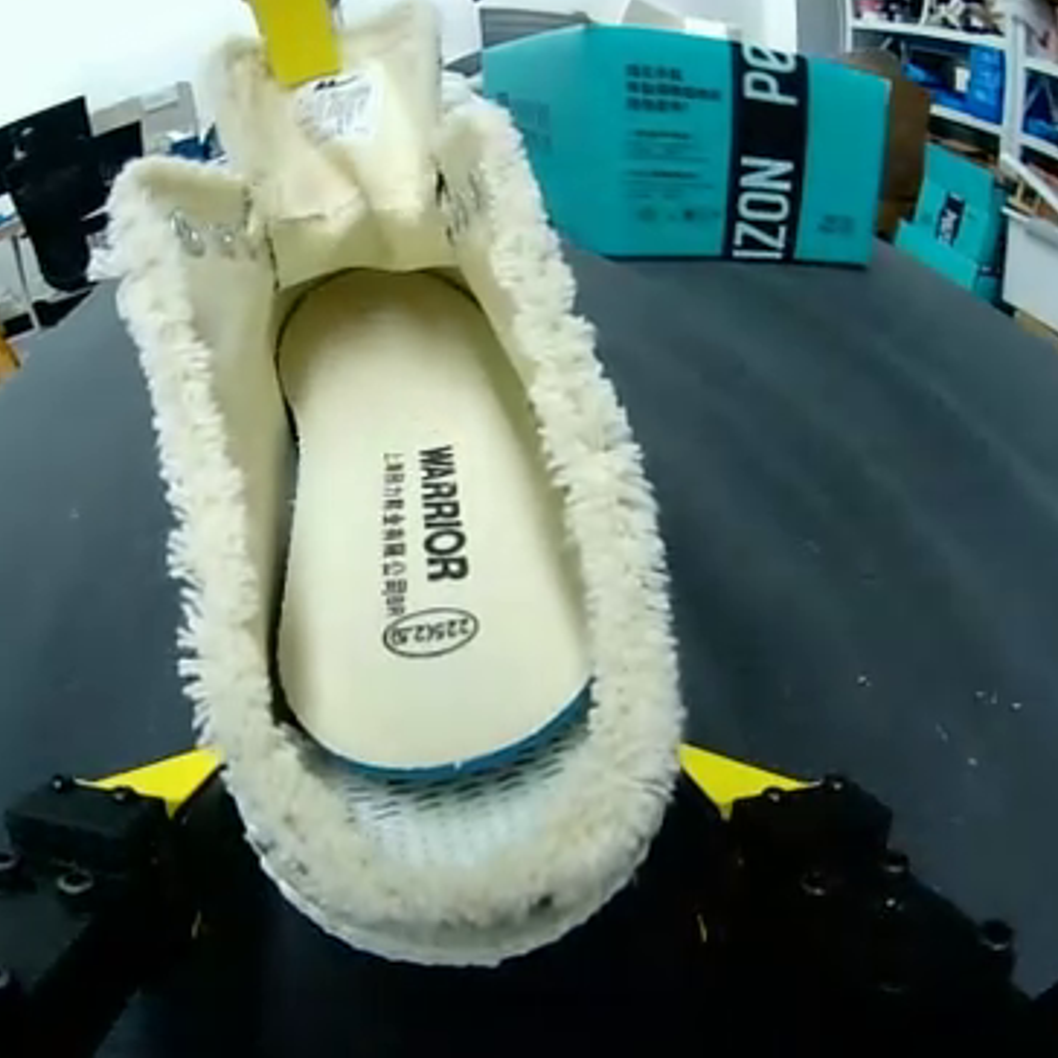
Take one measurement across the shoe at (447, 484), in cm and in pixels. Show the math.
Physical size ≈ 7.0 cm
Edge pixels: (171, 533), (638, 451)
Size in pixels = √((638 − 171)² + (533 − 451)²) = 474 px
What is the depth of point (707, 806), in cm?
7.7
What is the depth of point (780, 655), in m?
0.123
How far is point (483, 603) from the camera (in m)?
0.103
